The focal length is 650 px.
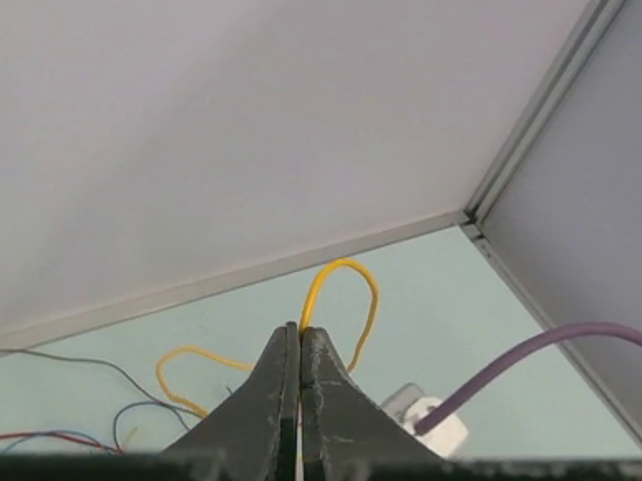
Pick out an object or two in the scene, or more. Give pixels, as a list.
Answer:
- yellow cable (347,262)

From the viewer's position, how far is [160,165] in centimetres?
61.4

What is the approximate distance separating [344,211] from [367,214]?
5.1 centimetres

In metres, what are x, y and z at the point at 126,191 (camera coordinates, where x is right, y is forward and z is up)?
(-0.186, 0.618, 0.047)

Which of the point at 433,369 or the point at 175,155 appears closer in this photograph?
the point at 175,155

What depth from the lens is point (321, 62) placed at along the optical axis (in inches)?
24.57

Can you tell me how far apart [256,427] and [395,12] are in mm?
598

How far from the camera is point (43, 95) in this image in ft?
1.623

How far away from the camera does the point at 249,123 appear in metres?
0.636

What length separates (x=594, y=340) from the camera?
0.866 metres

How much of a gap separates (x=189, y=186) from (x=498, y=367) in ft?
1.385

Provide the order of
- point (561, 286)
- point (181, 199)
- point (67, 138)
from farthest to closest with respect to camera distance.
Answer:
1. point (561, 286)
2. point (181, 199)
3. point (67, 138)

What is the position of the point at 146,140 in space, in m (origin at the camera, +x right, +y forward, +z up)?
(-0.157, 0.582, 0.090)

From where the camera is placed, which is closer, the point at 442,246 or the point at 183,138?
the point at 183,138

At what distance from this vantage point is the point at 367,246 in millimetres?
915

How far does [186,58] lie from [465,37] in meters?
0.325

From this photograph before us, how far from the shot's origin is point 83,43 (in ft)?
1.577

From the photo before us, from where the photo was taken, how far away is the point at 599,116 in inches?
32.73
